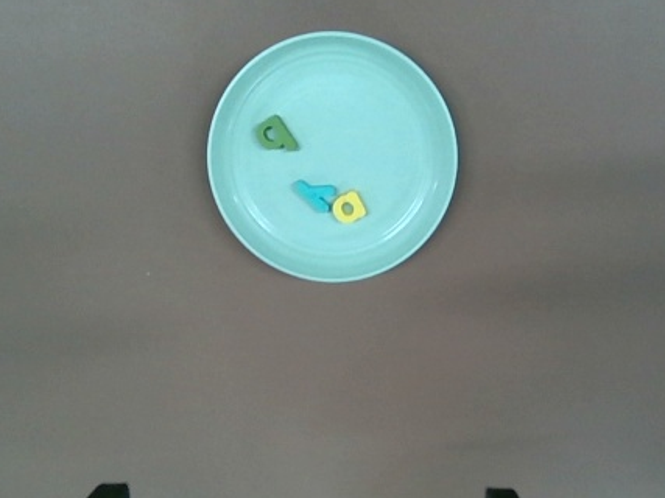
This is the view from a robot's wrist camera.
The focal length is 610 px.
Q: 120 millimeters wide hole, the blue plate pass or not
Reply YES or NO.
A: NO
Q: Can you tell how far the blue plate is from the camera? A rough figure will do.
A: 485 millimeters
